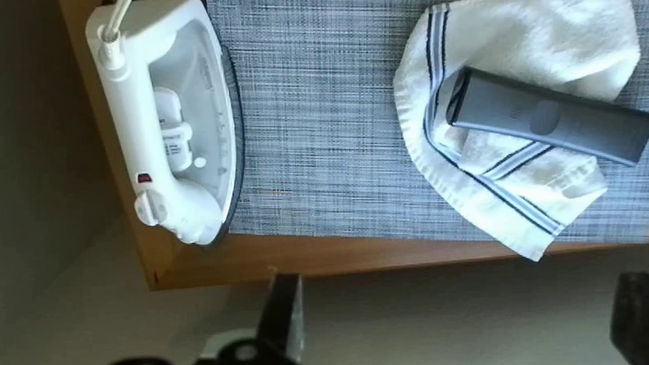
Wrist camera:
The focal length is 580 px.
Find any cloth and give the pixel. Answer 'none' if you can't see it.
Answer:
(x=538, y=33)
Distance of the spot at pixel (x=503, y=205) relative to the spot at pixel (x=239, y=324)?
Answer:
34.8cm
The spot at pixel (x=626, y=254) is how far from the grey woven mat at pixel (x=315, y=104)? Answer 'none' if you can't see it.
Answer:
44.1cm
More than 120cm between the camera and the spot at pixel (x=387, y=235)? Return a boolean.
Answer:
False
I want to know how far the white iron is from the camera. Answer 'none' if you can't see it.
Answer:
48.3cm
